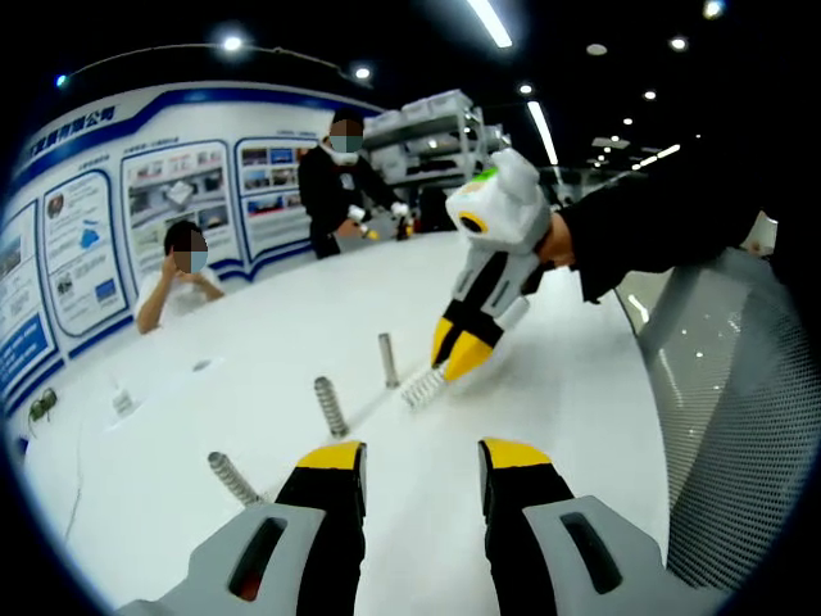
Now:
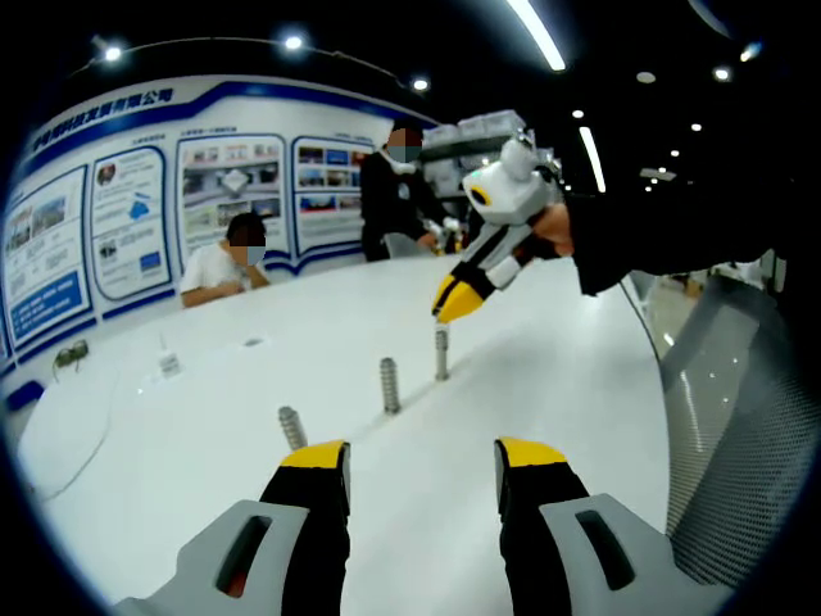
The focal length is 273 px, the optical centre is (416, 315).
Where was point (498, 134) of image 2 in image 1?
[443, 114]
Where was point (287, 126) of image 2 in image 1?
[229, 129]
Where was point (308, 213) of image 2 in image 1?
[256, 216]
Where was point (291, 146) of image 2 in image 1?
[234, 150]
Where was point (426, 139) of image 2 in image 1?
[369, 127]
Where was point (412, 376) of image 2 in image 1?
[359, 388]
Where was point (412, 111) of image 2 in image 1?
[354, 100]
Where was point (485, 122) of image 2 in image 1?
[430, 104]
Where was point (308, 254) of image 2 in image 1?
[260, 258]
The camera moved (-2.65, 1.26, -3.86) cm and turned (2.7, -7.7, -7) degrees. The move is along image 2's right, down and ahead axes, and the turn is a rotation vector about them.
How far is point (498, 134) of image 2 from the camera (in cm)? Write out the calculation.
In image 1: (443, 114)
Lens distortion: too large to triangulate
Depth ≈ 199.1 cm
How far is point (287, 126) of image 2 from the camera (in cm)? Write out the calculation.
In image 1: (229, 129)
Lens distortion: too large to triangulate
Depth ≈ 174.0 cm
